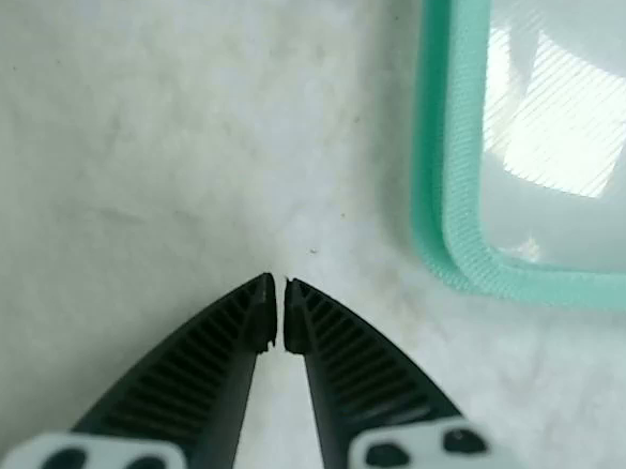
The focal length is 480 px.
pixel x=289, y=186 camera depth	15.8 cm
pixel x=620, y=276 camera depth	16.1 cm
pixel x=213, y=292 camera depth	15.3 cm
pixel x=138, y=148 camera depth	15.3 cm
